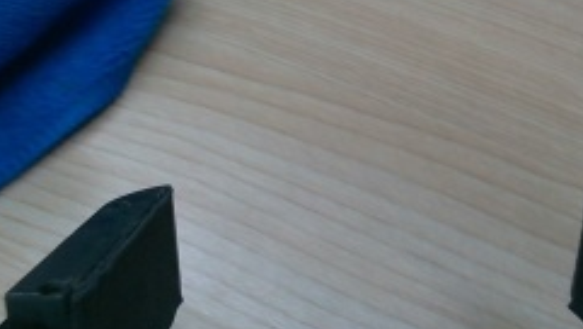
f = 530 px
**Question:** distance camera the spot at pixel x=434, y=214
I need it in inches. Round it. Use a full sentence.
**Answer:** Seen from the camera, the spot at pixel x=434, y=214 lies at a depth of 5 inches.

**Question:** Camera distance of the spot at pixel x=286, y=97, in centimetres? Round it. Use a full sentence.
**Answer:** From the viewpoint of this photo, the spot at pixel x=286, y=97 is 16 centimetres away.

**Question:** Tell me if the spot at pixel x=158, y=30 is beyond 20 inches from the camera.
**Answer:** No

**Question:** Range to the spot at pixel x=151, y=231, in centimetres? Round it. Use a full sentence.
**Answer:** In this image, the depth of the spot at pixel x=151, y=231 is roughly 8 centimetres.

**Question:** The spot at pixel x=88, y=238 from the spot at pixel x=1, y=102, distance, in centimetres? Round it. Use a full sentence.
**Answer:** The distance of the spot at pixel x=88, y=238 from the spot at pixel x=1, y=102 is about 10 centimetres.

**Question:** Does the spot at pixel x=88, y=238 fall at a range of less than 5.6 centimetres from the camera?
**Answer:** No

